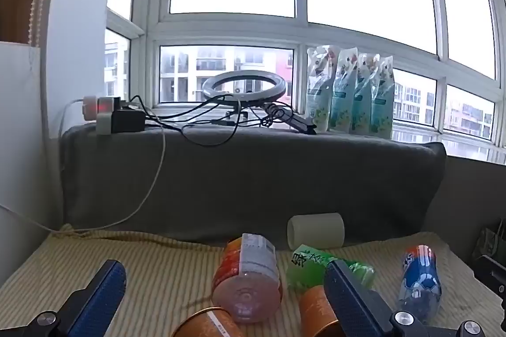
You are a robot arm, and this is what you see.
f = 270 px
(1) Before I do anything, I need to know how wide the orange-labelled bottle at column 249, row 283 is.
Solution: Around 0.076 metres, I'd say.
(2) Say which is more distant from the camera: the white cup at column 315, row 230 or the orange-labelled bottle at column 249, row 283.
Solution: The white cup is the farther one.
